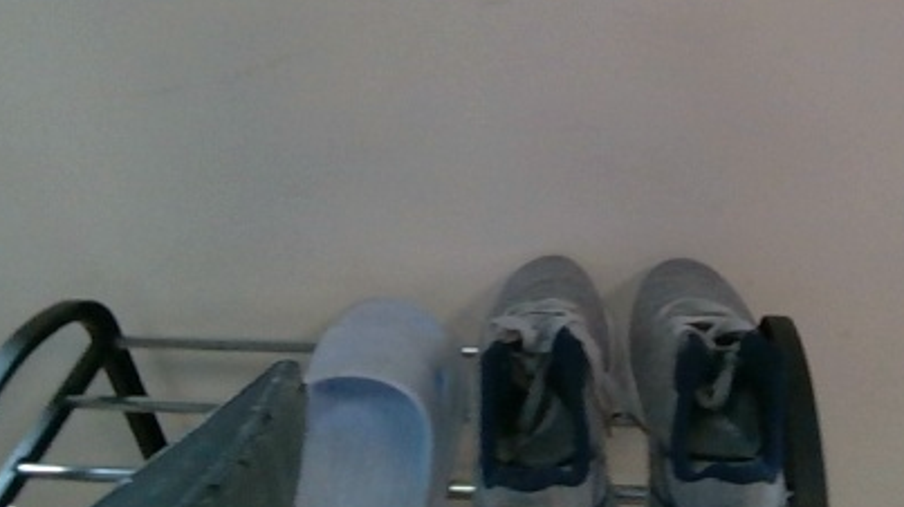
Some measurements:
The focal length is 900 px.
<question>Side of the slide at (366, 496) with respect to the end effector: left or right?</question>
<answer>Left</answer>
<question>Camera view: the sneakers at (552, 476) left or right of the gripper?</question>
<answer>Left</answer>
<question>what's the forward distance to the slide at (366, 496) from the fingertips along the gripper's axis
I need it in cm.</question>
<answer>26.7 cm</answer>
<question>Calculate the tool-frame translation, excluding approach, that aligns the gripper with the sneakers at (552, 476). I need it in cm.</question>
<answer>Left 2.2 cm and down 27.3 cm</answer>
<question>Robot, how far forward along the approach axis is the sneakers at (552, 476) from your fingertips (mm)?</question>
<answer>236 mm</answer>
